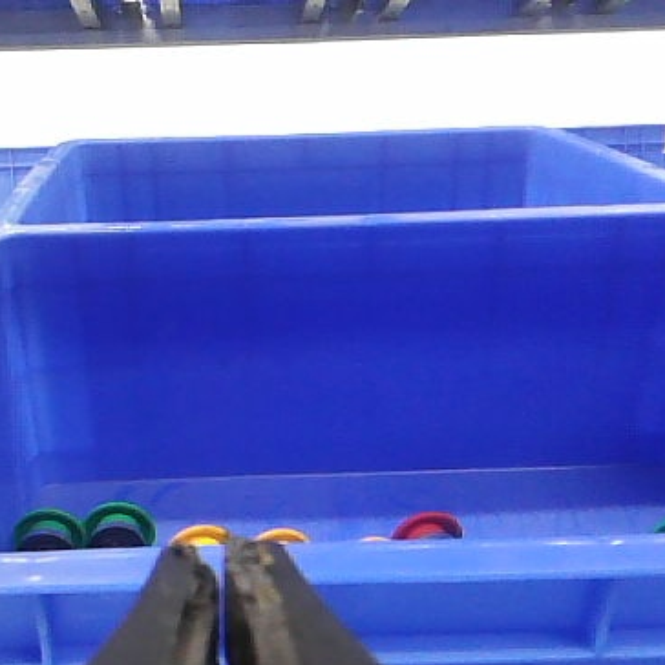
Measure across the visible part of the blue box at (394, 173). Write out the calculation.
Physical size: about 42.5 cm
Opposite edges: (21, 185), (649, 166)
Apparent size = sqrt((649 - 21)^2 + (185 - 166)^2) = 628 px
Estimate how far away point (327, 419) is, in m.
0.534
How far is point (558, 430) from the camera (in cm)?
54.1
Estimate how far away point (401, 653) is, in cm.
22.3
